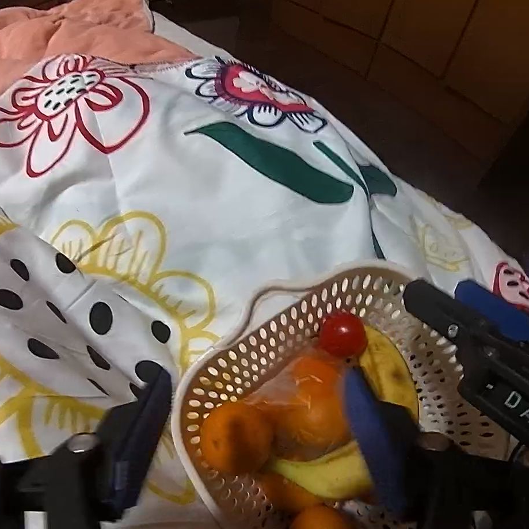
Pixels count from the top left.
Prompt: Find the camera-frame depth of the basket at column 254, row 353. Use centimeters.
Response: about 19.0 centimeters

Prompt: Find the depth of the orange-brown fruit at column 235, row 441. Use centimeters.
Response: about 16.2 centimeters

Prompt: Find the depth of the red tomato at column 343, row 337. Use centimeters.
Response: about 20.9 centimeters

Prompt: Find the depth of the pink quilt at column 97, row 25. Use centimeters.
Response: about 55.5 centimeters

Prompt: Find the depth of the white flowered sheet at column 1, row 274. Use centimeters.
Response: about 16.9 centimeters

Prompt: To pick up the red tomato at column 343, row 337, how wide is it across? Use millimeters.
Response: about 29 millimeters

